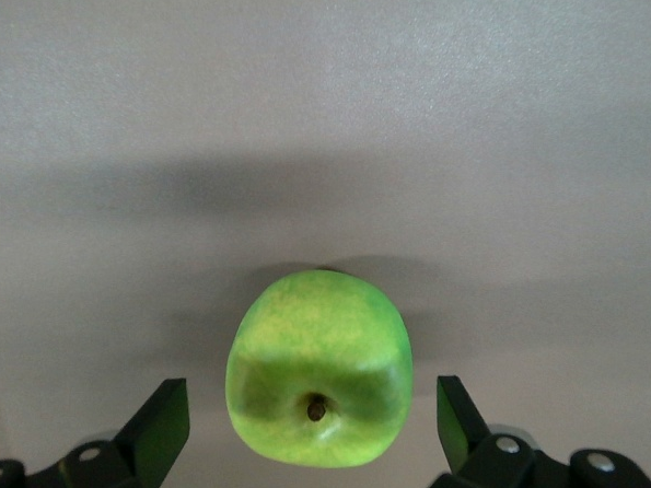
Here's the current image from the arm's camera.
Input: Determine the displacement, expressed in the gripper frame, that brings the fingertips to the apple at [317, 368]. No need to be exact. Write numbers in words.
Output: Three millimetres right; thirteen millimetres up; twelve millimetres back
